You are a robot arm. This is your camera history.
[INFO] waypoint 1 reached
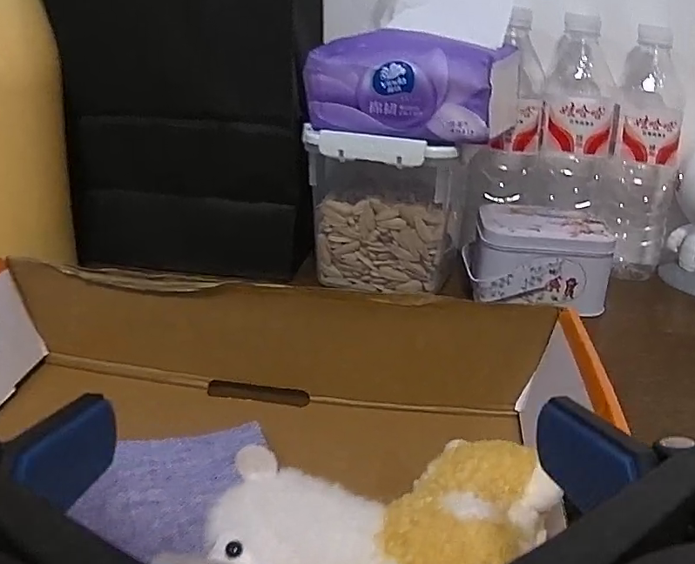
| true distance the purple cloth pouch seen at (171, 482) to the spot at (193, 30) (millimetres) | 342 |
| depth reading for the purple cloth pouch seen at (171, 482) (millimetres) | 286 |
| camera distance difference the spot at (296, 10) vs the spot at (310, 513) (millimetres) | 236 |
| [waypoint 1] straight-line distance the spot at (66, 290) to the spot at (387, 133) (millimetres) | 239 |
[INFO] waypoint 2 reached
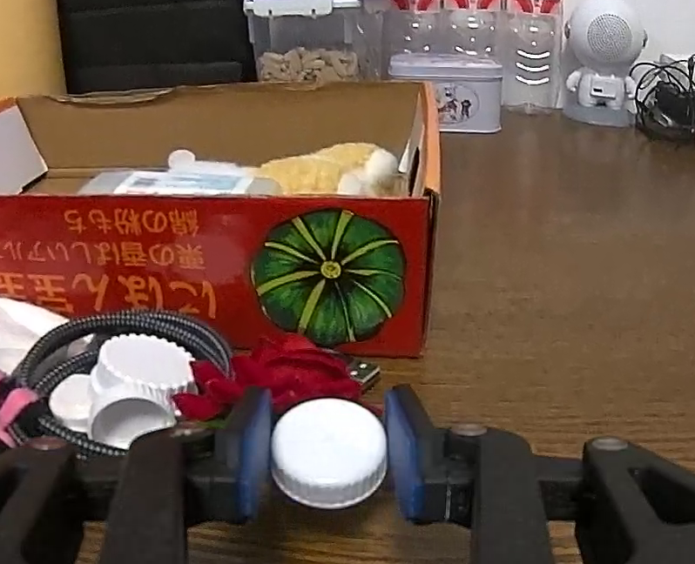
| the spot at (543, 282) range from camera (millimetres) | 324 |
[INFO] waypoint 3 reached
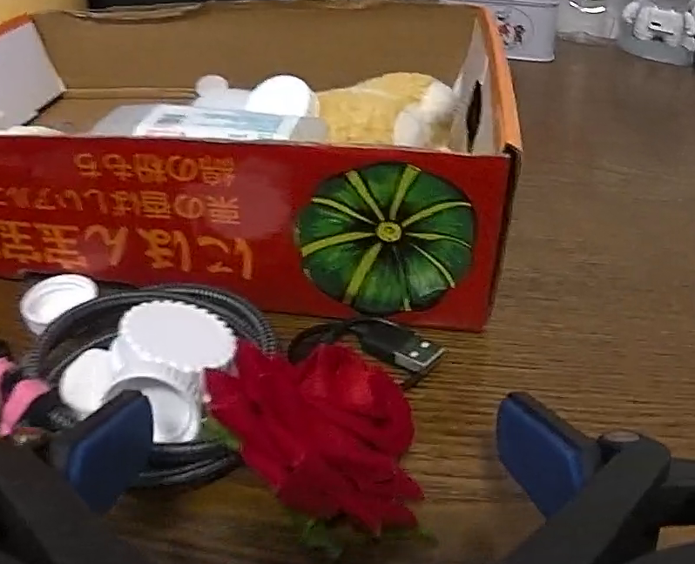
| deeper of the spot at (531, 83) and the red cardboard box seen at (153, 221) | spot at (531, 83) |
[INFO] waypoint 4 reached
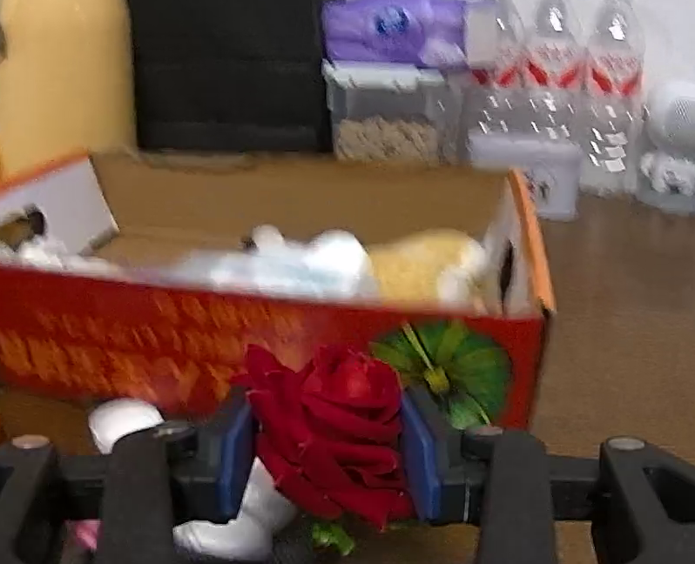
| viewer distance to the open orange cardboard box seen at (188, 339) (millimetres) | 250 |
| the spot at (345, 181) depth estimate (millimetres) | 450 |
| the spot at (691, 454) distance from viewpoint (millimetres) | 251 |
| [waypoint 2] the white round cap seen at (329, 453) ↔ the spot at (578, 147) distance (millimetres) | 494 |
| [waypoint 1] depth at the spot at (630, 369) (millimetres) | 409 |
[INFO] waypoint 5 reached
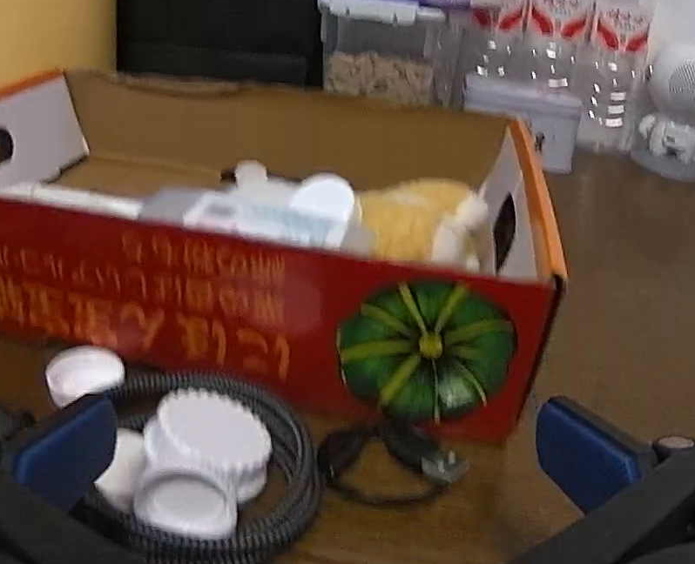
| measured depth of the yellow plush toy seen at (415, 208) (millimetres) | 271 |
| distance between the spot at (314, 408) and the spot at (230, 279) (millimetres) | 59 |
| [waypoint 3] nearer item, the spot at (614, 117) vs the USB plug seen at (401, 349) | USB plug seen at (401, 349) |
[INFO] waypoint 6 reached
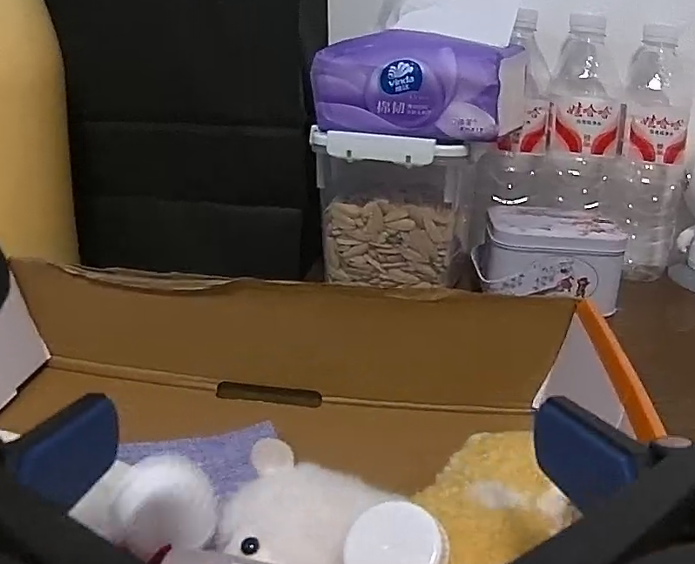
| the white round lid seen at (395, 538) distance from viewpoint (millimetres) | 172 |
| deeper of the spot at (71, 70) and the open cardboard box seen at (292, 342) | spot at (71, 70) |
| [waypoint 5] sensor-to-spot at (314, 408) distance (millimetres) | 237 |
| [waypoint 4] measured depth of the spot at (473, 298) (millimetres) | 318 |
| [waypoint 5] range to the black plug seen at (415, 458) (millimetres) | 214 |
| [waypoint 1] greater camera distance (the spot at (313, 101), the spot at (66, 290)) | spot at (313, 101) |
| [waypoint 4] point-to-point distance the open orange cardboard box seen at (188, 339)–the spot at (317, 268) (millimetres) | 59 |
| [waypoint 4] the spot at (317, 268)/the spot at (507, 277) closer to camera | spot at (317, 268) |
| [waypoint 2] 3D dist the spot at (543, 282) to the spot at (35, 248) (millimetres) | 245 |
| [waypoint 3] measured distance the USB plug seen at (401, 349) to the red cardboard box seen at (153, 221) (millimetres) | 97 |
